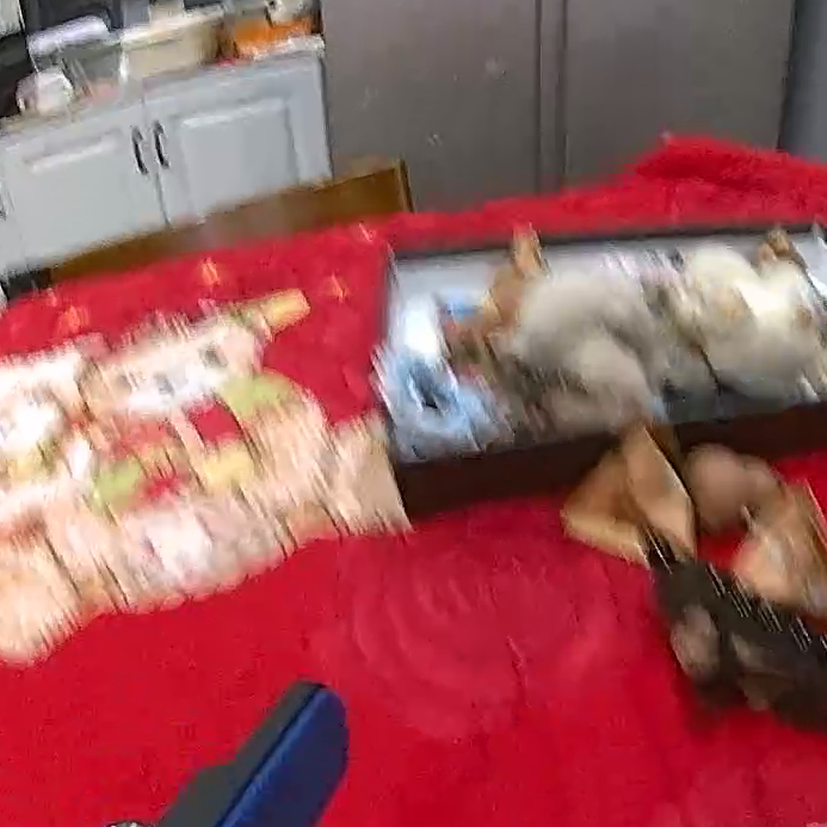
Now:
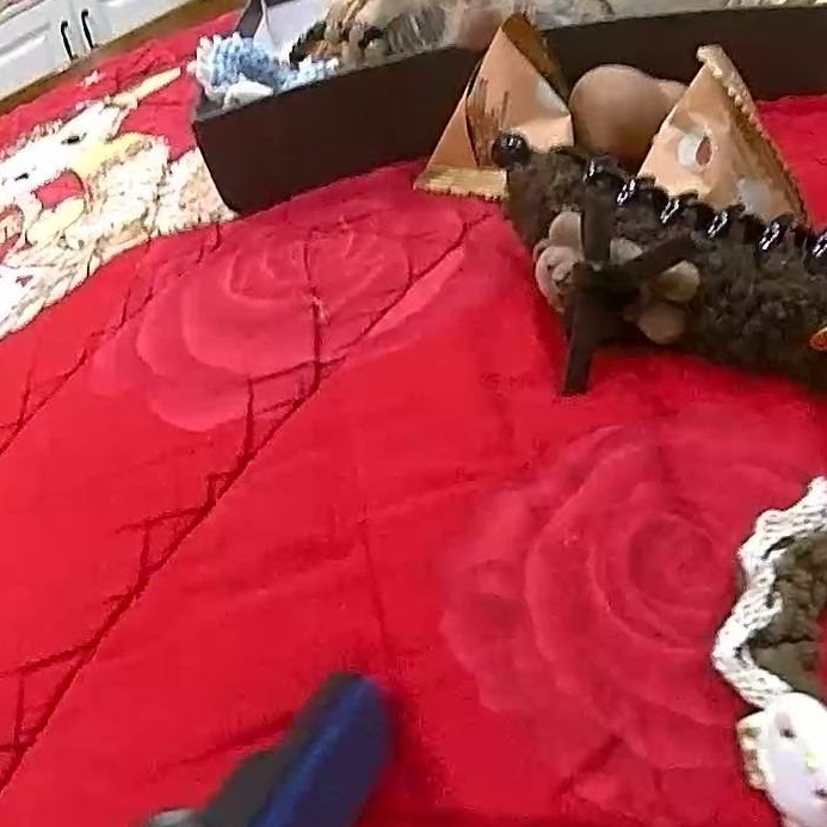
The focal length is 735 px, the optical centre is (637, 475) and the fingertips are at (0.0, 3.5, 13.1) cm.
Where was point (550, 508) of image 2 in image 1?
[694, 820]
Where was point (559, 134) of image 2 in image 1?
[682, 518]
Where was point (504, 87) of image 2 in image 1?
[642, 471]
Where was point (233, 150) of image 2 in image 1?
[423, 484]
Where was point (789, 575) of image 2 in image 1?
out of view
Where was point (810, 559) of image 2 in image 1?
out of view
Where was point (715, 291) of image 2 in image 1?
[795, 688]
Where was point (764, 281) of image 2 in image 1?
out of view
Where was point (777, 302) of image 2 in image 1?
out of view
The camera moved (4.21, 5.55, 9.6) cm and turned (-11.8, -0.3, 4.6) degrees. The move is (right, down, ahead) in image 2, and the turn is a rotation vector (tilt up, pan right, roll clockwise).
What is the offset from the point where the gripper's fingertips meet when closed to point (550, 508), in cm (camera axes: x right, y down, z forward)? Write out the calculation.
Match in image 1: (694, 820)
Lens distortion: significant, but it mostly cancels in the depth
Without the rotation = (694, 820) rotated by (11.8, 0.3, -4.6) degrees = (714, 644)
Parallax in x = 714 - 550 = 164 px
Pixels from centre = 714 - 637 = 77 px
Depth = (focal length * move right - pixels from centre * move ahead) / parallax = (735 * 4.21 - 77 * 9.6) / 164 = (3094.35 - 739.2) / 164 = 2355.15 / 164 = 14.4 cm
Right of the camera = (x - centre x) * depth / focal length = (550 - 637) * 14.4 / 735 = -1.7 cm
Down from the camera = (y - centre y) * depth / focal length = (508 - 475) * 14.4 / 735 = 0.6 cm
From the fingertips = (right, down, depth) - fingertips = (-1.7, 0.6, 14.4) - (0.0, 3.5, 13.1) = (-1.7, -2.9, 1.3) cm
If I closed now, would that point be between the fingertips? no
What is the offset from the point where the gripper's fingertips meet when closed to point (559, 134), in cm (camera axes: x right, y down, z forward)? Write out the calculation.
Match in image 1: (682, 518)
Lens distortion: too large to triangulate
Depth by eye: about 19.9 cm
Right of the camera: about -2.3 cm
Down from the camera: about -10.0 cm
From the fingertips = (right, down, depth) - fingertips = (-2.3, -10.0, 19.9) - (0.0, 3.5, 13.1) = (-2.3, -13.5, 6.8) cm
If I closed now, would that point be between the fingertips? no
